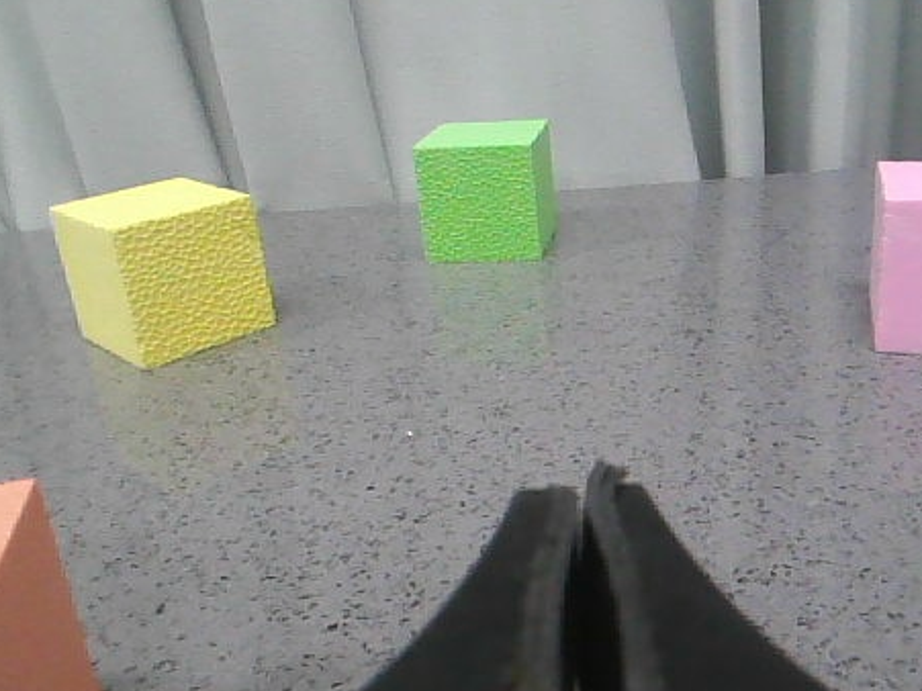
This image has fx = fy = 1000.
**Were both items moved onto the same ray from the camera without changing their distances, which would be the occluder, the yellow cube near column 164, row 270 or the orange cube near column 11, row 689?**
the orange cube

**In a depth map where nearer surfaces are rendered brighter, which of the yellow cube near column 164, row 270 or the orange cube near column 11, row 689 would appear brighter?**
the orange cube

**A caption banner slides in from one edge of the photo. From which edge, top or bottom, must it come to cover the yellow cube near column 164, row 270 before the orange cube near column 11, row 689?**
top

**Which border of the frame, right or left, lies furthest from the yellow cube near column 164, row 270?**
right

